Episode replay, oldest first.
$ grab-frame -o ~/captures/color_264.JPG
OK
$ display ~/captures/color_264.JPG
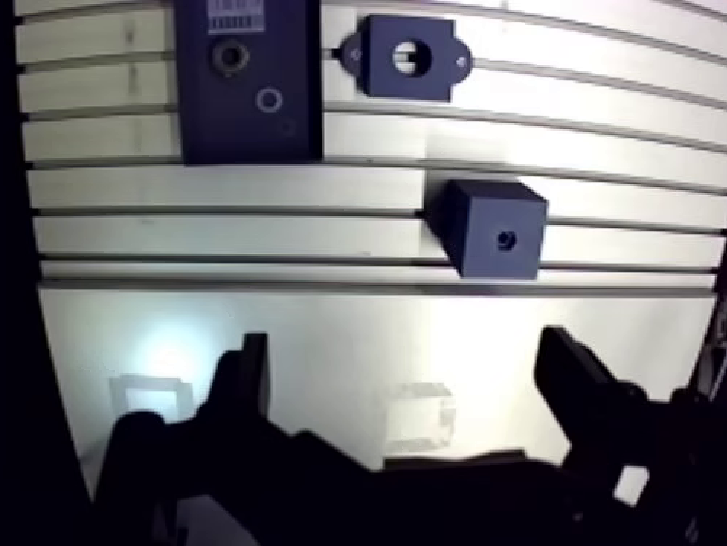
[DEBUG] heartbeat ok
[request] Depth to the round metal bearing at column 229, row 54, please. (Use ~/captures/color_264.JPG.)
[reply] 45.5 centimeters
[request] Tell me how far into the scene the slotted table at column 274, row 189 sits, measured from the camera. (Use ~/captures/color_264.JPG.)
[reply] 51.6 centimeters
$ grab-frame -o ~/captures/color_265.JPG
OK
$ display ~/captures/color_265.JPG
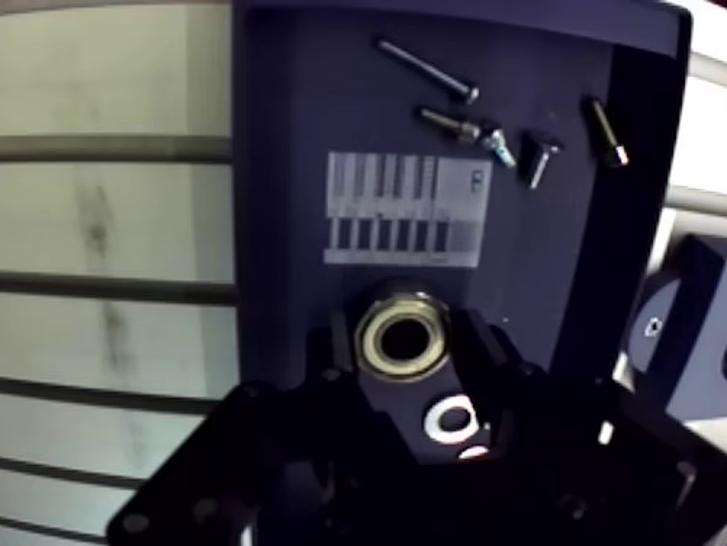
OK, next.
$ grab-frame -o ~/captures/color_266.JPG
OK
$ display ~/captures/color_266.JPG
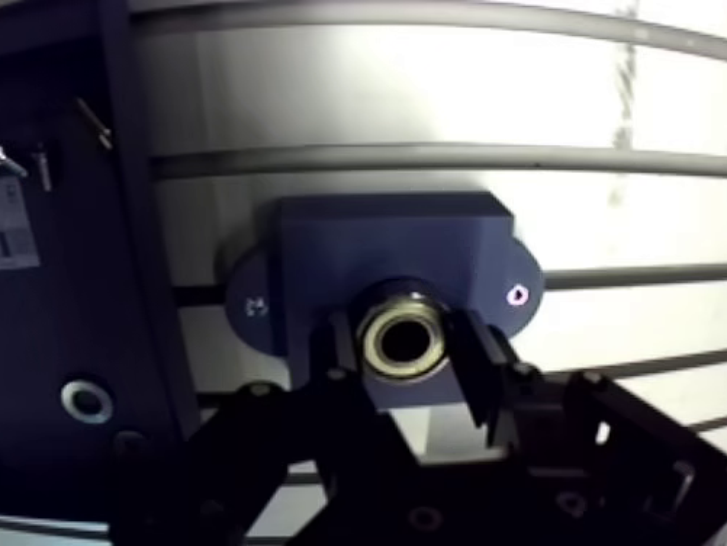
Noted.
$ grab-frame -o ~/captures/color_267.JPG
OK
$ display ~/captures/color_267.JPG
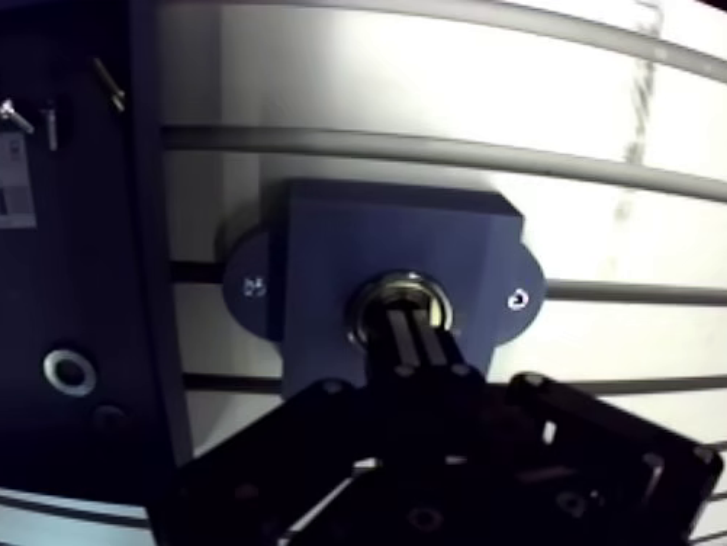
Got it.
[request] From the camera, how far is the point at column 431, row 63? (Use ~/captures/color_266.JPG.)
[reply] 17.3 centimeters
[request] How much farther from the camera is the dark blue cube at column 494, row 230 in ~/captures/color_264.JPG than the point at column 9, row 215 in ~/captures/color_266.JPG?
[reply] 30.6 centimeters
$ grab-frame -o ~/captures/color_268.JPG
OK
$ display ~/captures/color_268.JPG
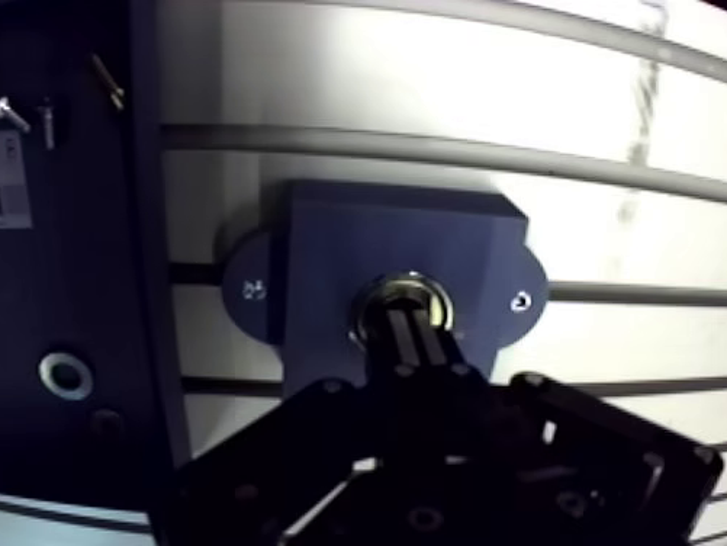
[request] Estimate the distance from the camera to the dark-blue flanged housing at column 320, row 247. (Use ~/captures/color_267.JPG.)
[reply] 17.0 centimeters
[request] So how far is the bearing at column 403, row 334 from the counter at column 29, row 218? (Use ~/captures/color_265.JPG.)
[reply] 13.2 centimeters
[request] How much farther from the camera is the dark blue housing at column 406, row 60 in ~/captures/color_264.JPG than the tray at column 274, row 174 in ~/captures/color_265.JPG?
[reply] 32.6 centimeters
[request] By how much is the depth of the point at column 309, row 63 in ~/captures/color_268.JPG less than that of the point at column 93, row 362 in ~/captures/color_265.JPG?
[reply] 2.5 centimeters
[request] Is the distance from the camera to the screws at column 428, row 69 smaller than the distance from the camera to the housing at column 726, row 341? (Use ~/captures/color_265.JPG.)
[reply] yes
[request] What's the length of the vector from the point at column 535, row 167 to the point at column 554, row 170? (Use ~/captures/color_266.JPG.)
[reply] 0.7 centimeters
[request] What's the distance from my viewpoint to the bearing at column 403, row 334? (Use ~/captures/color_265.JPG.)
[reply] 18.0 centimeters
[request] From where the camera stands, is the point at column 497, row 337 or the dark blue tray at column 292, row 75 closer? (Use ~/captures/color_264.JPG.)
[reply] the dark blue tray at column 292, row 75
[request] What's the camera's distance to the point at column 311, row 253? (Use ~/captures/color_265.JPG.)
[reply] 17.3 centimeters
